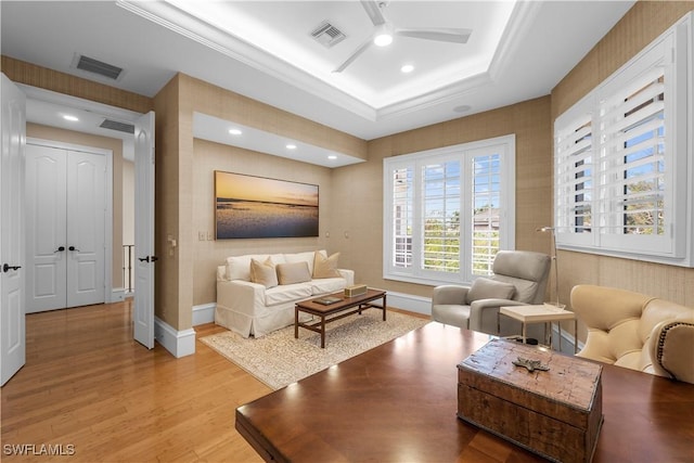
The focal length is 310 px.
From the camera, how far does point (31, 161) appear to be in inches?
173

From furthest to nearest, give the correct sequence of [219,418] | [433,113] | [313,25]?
[433,113], [313,25], [219,418]

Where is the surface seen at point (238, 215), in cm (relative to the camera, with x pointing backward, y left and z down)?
(-452, 161, -24)

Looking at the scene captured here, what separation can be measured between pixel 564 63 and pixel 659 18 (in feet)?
3.38

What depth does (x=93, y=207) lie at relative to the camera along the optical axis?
4.93 m

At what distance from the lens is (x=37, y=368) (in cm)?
274

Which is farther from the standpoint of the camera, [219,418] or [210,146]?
[210,146]

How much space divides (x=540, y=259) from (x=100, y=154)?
643 centimetres

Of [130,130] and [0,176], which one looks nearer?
[0,176]

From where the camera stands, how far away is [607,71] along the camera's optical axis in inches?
92.4

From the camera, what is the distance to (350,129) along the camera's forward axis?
4.68 meters

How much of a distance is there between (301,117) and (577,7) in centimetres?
301

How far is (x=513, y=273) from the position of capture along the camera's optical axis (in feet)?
10.9

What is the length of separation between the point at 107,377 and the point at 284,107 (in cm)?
331

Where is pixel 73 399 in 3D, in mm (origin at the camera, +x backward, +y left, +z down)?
(-2279, 2033, 1248)

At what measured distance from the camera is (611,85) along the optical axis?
7.44 feet

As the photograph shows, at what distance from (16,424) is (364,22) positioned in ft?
12.7

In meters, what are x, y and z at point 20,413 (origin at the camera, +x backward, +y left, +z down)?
(-2.10, 2.24, 1.25)

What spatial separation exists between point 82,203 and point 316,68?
14.1 feet

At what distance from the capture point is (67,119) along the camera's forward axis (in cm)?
416

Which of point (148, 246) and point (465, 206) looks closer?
point (148, 246)

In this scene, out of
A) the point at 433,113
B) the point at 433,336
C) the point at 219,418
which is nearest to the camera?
the point at 433,336

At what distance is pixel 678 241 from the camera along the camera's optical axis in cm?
166
